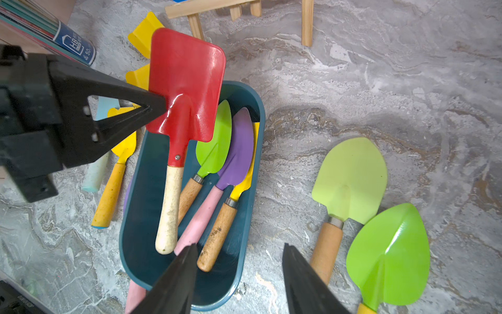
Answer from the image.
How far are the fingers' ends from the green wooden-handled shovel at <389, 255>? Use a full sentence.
The Euclidean distance from the gripper fingertips to the green wooden-handled shovel at <389, 255> is 202 mm.
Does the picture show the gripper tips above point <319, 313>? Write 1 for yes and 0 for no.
1.
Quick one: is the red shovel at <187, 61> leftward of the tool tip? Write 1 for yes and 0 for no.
1
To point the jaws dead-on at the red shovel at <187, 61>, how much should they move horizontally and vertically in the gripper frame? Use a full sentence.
Aligning the claw with the red shovel at <187, 61> in gripper coordinates takes 52 mm left and 87 mm up.
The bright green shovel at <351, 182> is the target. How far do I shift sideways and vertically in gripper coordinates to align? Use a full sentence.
The alignment correction needed for the bright green shovel at <351, 182> in the tool frame is 139 mm right and 41 mm down.
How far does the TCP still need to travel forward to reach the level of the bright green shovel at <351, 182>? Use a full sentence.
Along the tool axis, the bright green shovel at <351, 182> sits beyond the tool tip by 123 mm.
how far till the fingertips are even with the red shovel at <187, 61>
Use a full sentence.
To be level with the red shovel at <187, 61>, the gripper must still advance 121 mm.
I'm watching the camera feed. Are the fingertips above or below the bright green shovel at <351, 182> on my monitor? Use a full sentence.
In the picture, the fingertips are below the bright green shovel at <351, 182>.
